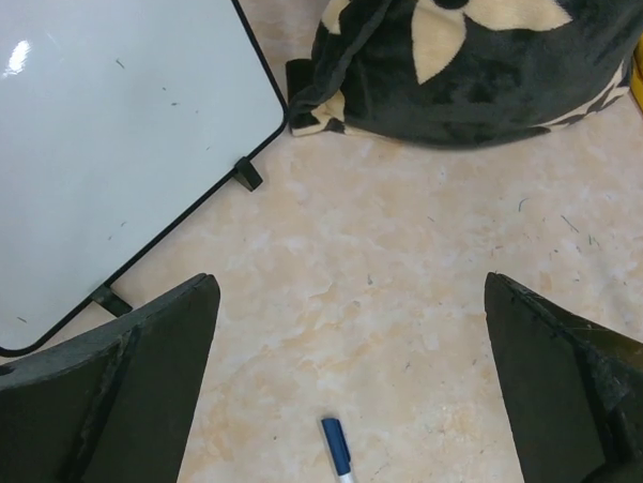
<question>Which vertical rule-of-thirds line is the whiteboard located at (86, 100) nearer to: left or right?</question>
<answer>left</answer>
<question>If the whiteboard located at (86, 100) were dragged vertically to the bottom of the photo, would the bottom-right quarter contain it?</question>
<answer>no</answer>
